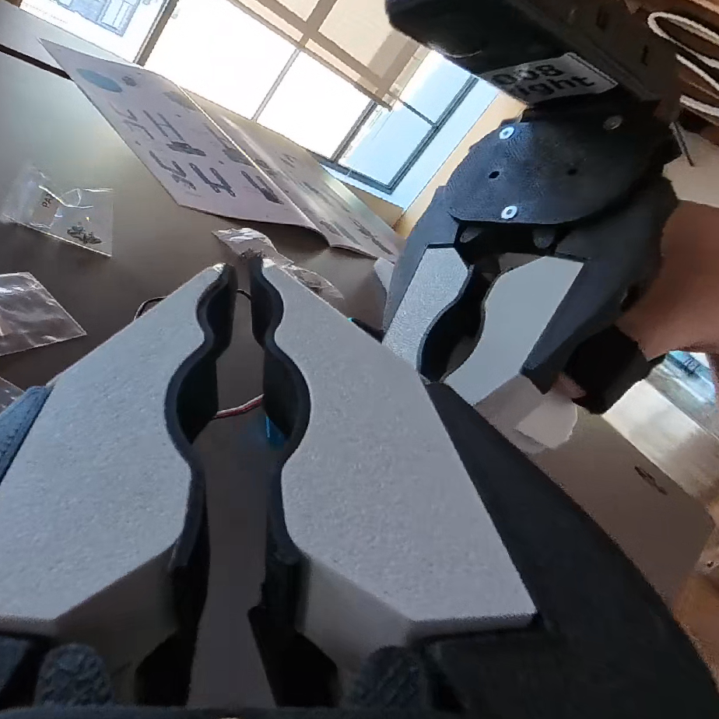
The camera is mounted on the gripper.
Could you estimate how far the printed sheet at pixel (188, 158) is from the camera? 532 mm
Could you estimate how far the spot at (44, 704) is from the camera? 54 mm
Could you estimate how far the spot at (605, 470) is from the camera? 608 mm
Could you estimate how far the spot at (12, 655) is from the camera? 58 mm
